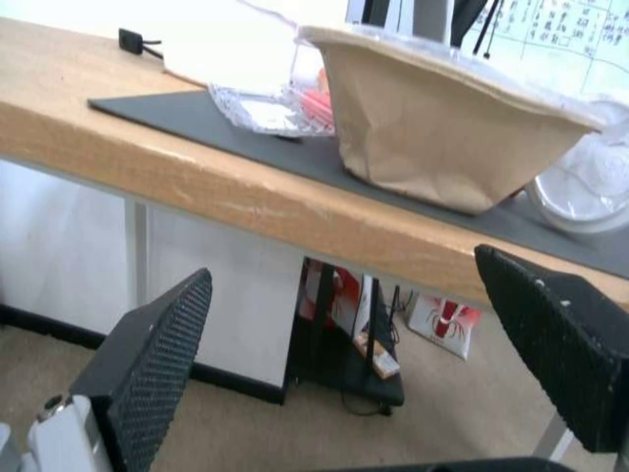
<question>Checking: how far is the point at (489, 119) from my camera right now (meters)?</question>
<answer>0.173 meters</answer>
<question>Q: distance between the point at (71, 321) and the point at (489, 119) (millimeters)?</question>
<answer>1210 millimeters</answer>
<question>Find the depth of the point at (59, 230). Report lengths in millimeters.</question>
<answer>901 millimeters</answer>
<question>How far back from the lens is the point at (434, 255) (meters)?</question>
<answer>0.172 meters</answer>
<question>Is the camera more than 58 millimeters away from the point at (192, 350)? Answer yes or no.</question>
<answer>Yes</answer>
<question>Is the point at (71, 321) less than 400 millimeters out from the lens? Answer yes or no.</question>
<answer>No</answer>
